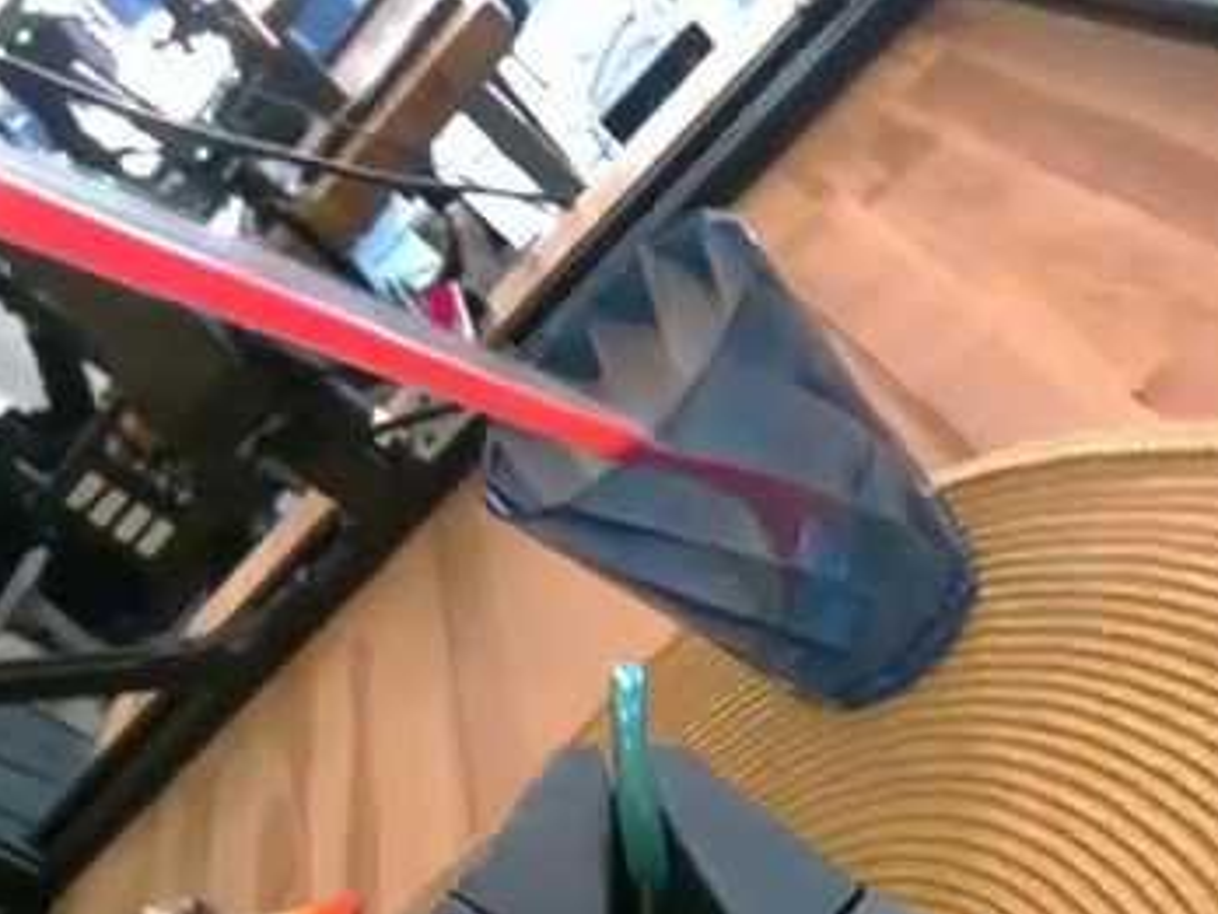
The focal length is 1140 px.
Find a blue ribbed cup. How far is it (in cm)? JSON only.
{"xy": [796, 551], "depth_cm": 26.5}
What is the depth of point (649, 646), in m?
0.404
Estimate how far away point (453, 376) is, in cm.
19.4
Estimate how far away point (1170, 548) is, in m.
0.264
